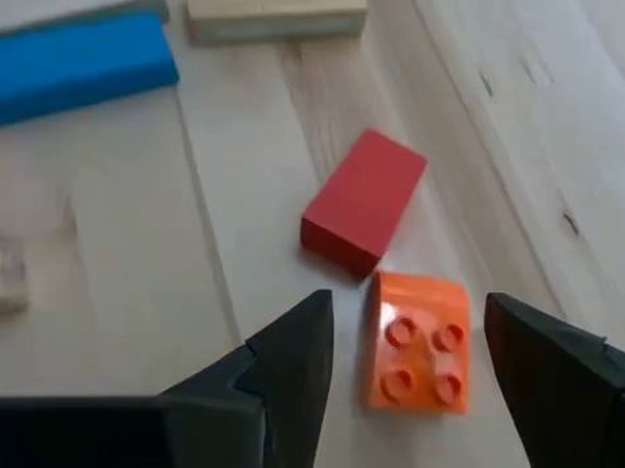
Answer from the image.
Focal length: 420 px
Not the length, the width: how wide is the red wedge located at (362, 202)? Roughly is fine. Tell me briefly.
I'd say 3 centimetres.
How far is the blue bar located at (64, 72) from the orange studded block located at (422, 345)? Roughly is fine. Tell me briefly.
About 16 centimetres, straight-line.
